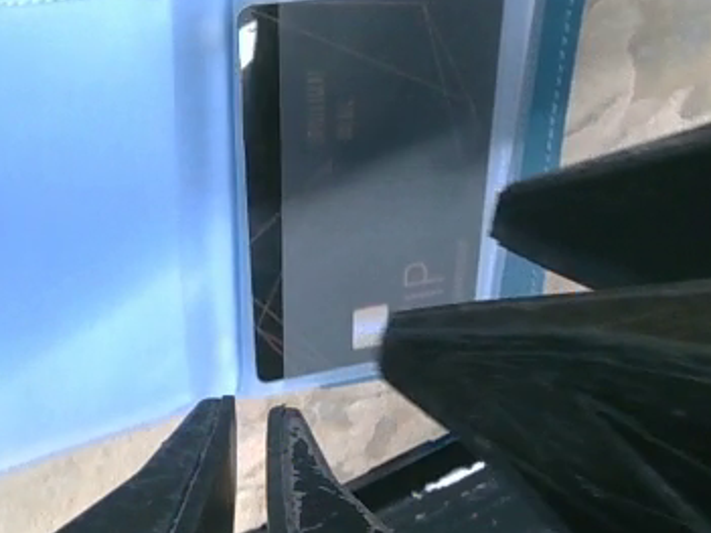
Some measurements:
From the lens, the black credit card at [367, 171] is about 18.2 cm away.
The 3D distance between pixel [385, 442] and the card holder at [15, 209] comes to 12.3 cm.
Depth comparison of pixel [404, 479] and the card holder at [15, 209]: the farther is pixel [404, 479].
